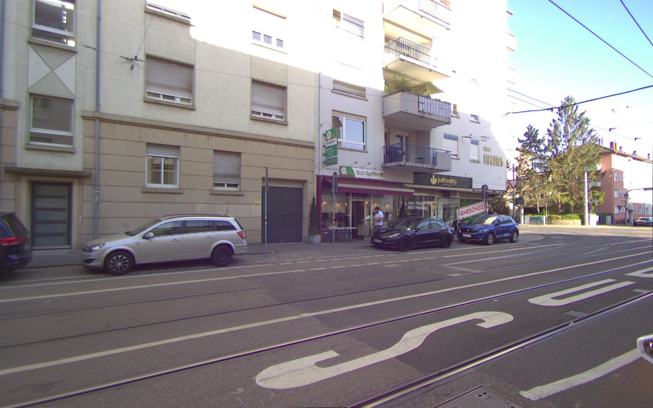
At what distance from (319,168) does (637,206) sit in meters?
79.0

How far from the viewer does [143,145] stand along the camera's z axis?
494 inches

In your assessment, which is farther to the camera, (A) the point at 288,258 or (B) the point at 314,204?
(B) the point at 314,204

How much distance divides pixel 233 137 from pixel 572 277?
41.3 ft

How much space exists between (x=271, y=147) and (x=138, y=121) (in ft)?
17.6

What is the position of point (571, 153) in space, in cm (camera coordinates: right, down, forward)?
(4506, -936, 6218)

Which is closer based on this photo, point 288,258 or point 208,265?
point 208,265

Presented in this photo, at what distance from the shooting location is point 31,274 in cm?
836

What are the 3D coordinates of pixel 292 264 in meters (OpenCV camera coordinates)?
(-1.10, 1.67, 10.09)

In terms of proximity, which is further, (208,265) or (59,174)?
(59,174)

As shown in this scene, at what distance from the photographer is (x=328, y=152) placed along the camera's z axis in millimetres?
16530

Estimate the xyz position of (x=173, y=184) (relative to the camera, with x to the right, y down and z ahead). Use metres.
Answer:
(-6.18, -0.85, 13.31)

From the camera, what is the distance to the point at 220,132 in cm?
1402

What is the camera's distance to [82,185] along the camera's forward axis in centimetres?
1150

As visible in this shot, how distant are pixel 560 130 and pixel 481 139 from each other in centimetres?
4293

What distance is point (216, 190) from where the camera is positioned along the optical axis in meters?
13.9

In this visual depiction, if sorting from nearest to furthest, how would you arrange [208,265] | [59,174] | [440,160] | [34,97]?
[208,265]
[59,174]
[34,97]
[440,160]

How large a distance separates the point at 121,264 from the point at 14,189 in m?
5.02

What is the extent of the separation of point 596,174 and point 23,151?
245 feet

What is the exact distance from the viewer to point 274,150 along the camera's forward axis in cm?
1542

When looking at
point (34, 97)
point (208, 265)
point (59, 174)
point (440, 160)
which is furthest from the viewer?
point (440, 160)

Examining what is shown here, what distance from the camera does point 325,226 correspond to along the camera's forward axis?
1671 cm

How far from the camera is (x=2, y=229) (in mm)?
7590
